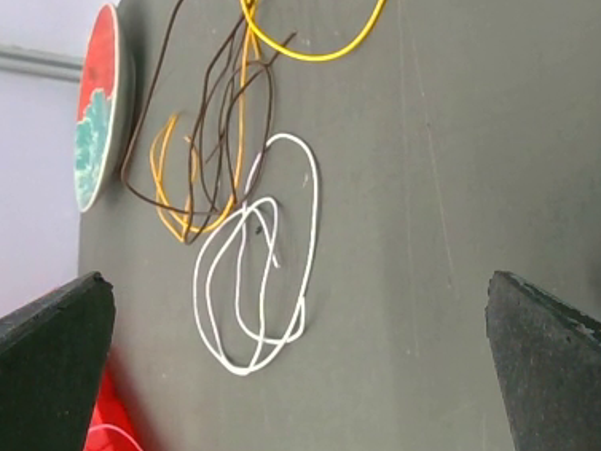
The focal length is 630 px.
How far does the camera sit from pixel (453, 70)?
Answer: 19.8 cm
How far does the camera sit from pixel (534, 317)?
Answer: 11.9 cm
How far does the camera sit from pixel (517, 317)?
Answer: 13.0 cm
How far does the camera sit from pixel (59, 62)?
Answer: 92.1 cm
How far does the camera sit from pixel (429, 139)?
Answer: 20.7 cm
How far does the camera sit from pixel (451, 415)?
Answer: 18.9 cm
